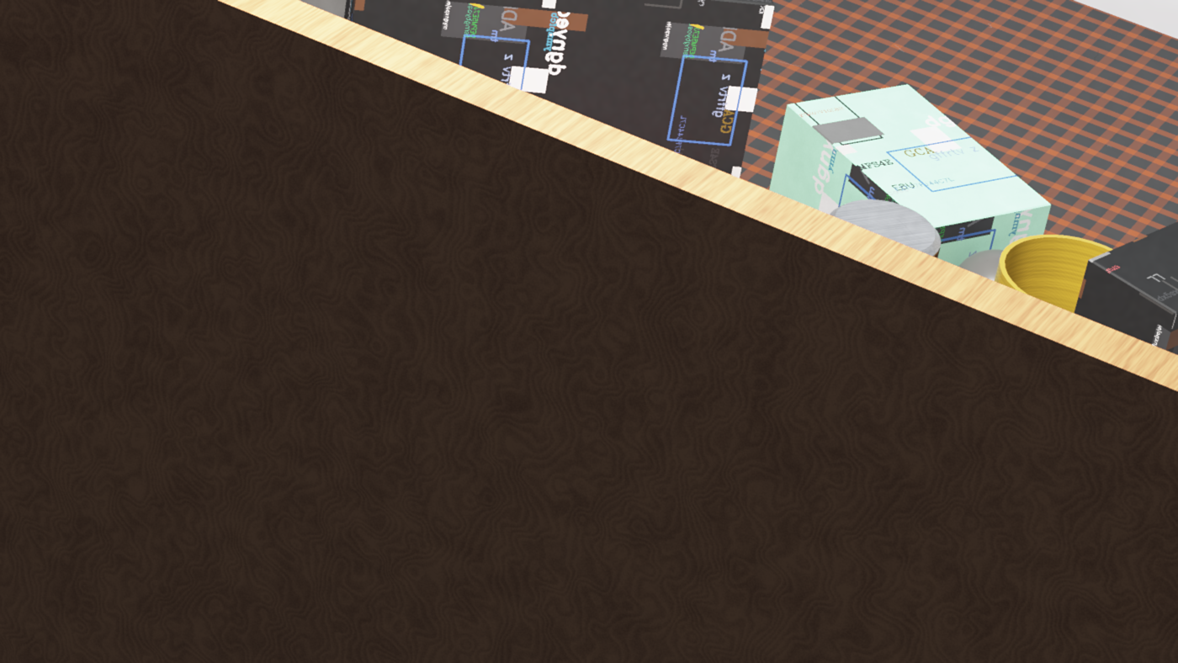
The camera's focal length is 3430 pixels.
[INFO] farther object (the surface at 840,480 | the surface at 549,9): the surface at 549,9
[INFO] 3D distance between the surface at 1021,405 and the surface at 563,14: 0.69 m
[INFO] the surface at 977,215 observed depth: 2.09 m
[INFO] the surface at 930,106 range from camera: 2.20 m
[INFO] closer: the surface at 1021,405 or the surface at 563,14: the surface at 1021,405
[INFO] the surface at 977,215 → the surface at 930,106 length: 0.13 m
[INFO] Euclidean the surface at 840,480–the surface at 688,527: 0.07 m
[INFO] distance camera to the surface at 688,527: 1.18 m
